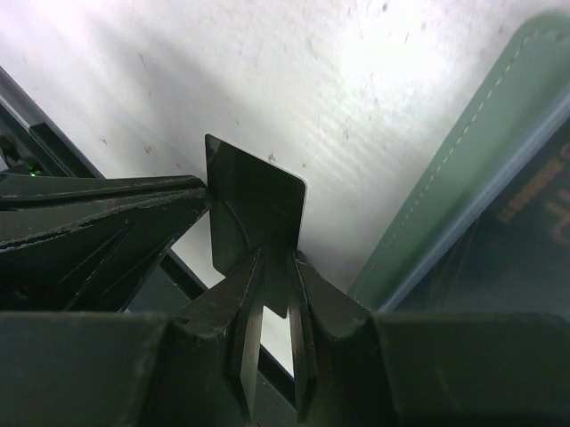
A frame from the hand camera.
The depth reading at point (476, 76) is 7.9 cm.
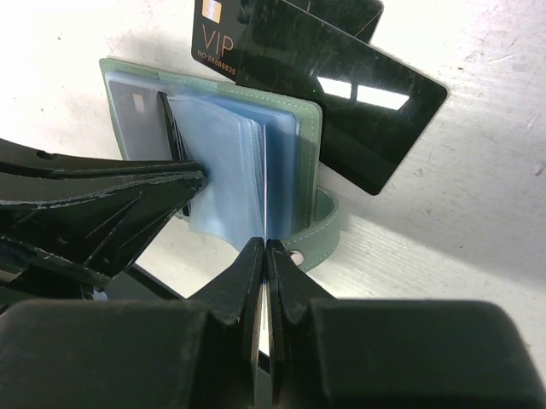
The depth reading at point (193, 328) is 3.2 cm.
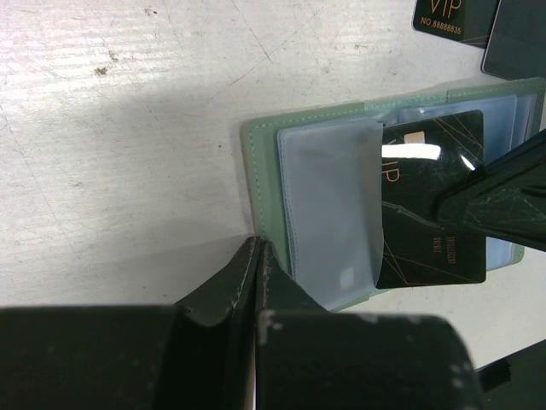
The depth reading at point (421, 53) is 15.6 cm.
